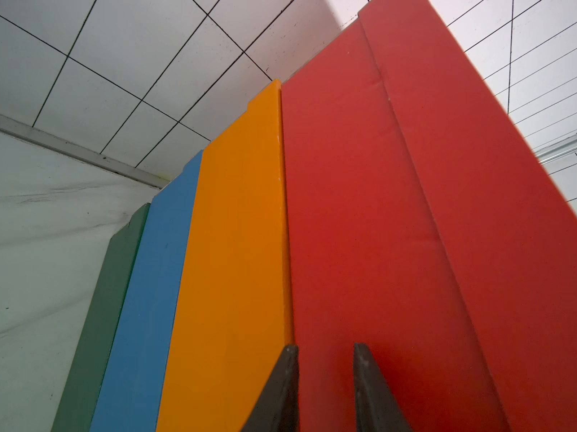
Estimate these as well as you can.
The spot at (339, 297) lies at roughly 113 millimeters from the camera.
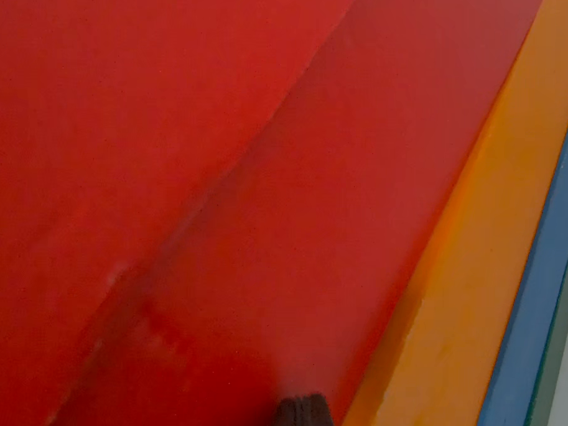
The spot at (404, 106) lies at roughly 103 millimeters from the camera.
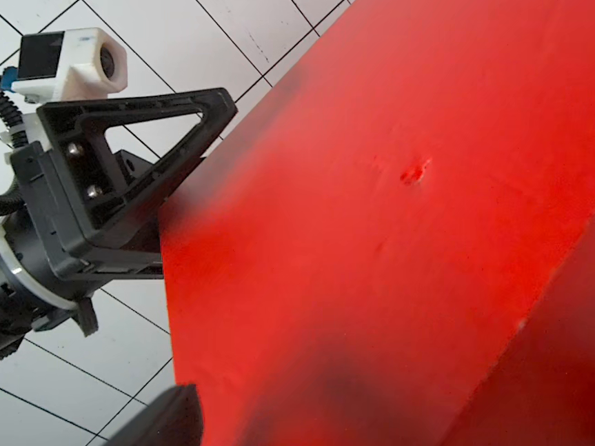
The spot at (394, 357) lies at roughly 89 millimeters from the camera.
